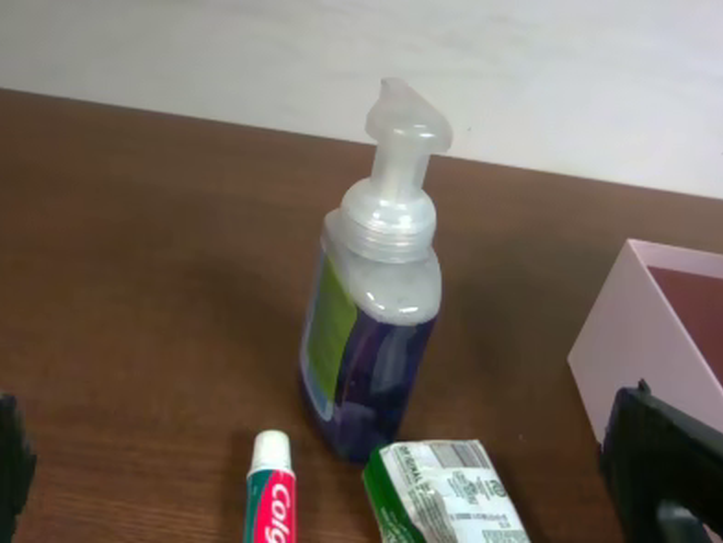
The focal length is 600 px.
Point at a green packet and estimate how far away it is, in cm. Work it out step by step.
Position in the image: (440, 499)
Edges: (368, 491), (504, 491)
Size in the image = 504 - 368 = 136 px
True size ~ 5.7 cm
Distance from the camera = focal length * true size / size in the image = 600 * 5.7 / 136 = 25.1 cm
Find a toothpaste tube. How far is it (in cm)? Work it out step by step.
Position in the image: (269, 477)
Edges: (247, 486), (295, 486)
Size in the image = 295 - 247 = 48 px
True size ~ 2.0 cm
Distance from the camera = focal length * true size / size in the image = 600 * 2.0 / 48 = 25.0 cm
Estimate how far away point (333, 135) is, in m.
0.63
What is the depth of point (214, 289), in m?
0.39
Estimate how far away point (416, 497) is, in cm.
24.0
